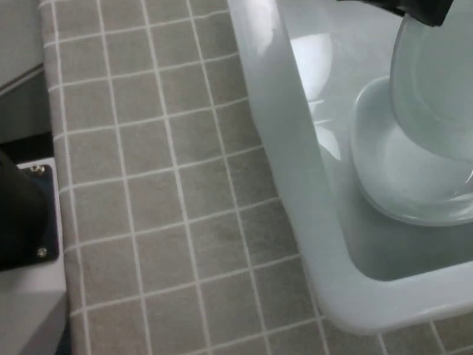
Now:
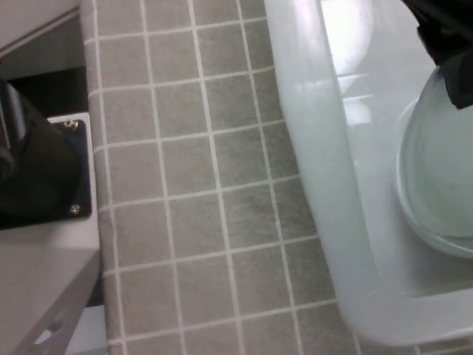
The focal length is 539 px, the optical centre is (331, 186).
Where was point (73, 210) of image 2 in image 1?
[40, 253]
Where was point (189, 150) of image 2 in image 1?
[154, 186]
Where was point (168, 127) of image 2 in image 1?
[133, 164]
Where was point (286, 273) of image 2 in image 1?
[257, 299]
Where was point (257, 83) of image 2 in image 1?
[220, 117]
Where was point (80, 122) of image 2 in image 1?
[47, 167]
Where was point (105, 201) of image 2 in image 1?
[71, 240]
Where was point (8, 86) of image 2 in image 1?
out of view
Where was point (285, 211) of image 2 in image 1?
[252, 237]
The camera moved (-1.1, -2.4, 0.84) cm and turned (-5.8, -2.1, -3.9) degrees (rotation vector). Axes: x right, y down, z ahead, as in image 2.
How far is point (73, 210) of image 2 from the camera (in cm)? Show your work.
Same point in image 1: (40, 253)
Lens distortion: small
Without the rotation = (40, 253) rotated by (5.8, 2.1, 3.9) degrees = (65, 179)
Disparity in y = 179 - 210 = -31 px
Pixels from centre = 179 - 186 = -7 px
Depth = (focal length * move down - pixels from centre * move ahead) / disparity = (539 * (-2.4) - (-7) * 0.84) / (-31) = (-1293.6 - (-5.88)) / (-31) = -1287.72 / (-31) = 41.5 cm
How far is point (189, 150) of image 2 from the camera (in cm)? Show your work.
Same point in image 1: (154, 186)
Lens distortion: small
Without the rotation = (154, 186) rotated by (5.8, 2.1, 3.9) degrees = (177, 120)
Disparity in y = 120 - 150 = -30 px
Pixels from centre = 120 - 186 = -66 px
Depth = (focal length * move down - pixels from centre * move ahead) / disparity = (539 * (-2.4) - (-66) * 0.84) / (-30) = (-1293.6 - (-55.44)) / (-30) = -1238.16 / (-30) = 41.3 cm
